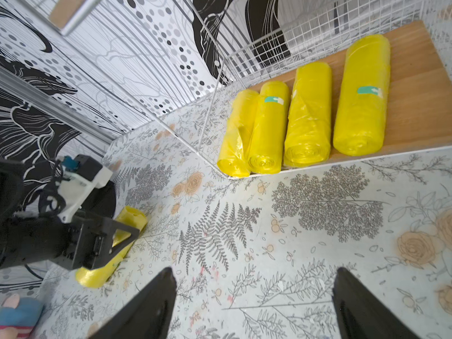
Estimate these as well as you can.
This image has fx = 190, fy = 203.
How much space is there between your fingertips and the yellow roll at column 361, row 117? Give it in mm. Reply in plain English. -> Distance from the claw tips to the yellow roll at column 361, row 117 is estimated at 181 millimeters.
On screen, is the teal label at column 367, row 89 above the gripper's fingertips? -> Yes.
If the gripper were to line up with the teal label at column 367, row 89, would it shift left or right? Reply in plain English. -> The teal label at column 367, row 89 lies to the gripper's right.
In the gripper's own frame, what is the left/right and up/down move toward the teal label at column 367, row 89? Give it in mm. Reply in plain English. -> The sideways and vertical offset from the gripper's axis to the teal label at column 367, row 89 is 119 millimeters right and 68 millimeters up.
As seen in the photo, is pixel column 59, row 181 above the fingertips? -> Yes.
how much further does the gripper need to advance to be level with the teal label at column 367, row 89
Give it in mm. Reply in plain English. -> In the gripper's forward direction, the gap from the tips to the teal label at column 367, row 89 measures 156 millimeters.
